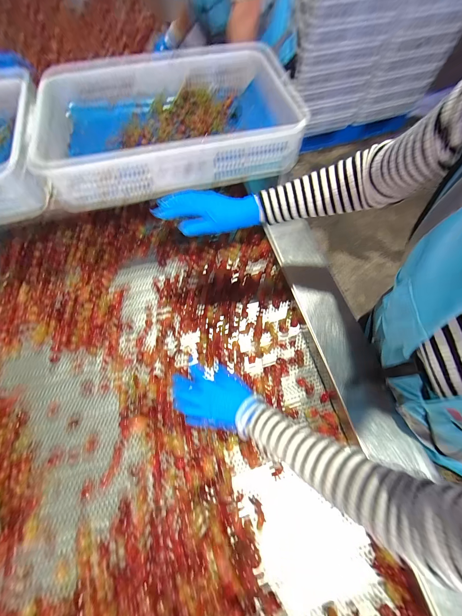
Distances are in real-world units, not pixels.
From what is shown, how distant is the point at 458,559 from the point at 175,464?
1.431 feet

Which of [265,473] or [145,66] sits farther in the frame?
[145,66]

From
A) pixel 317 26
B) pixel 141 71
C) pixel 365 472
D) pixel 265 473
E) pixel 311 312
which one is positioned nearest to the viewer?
pixel 365 472

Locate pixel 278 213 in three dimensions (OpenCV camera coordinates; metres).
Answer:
(0.091, -0.182, 0.461)

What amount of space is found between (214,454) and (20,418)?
1.443 ft

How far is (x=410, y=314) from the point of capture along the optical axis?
10.48 inches

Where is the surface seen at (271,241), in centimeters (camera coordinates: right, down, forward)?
(11.1, -18.0, 64.5)

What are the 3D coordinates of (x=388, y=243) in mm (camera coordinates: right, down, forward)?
(1151, -470, 1738)

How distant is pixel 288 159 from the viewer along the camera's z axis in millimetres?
588

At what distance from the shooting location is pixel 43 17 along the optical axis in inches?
61.77

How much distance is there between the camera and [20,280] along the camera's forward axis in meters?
0.666

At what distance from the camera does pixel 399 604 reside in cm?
40.8

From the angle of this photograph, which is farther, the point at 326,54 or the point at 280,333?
the point at 326,54

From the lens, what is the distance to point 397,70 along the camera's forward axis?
1894 mm

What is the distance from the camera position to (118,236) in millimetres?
728

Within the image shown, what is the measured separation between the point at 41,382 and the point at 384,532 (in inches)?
27.35

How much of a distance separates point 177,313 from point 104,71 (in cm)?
67.3

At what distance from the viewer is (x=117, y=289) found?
66.8cm

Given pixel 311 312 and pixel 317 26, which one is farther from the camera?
pixel 317 26

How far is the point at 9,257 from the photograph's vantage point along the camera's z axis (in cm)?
69.4

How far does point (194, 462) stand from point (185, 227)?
0.478 m

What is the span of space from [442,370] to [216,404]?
35.3 centimetres

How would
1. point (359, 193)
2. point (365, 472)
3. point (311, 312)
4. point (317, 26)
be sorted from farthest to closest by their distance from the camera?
point (317, 26), point (311, 312), point (359, 193), point (365, 472)
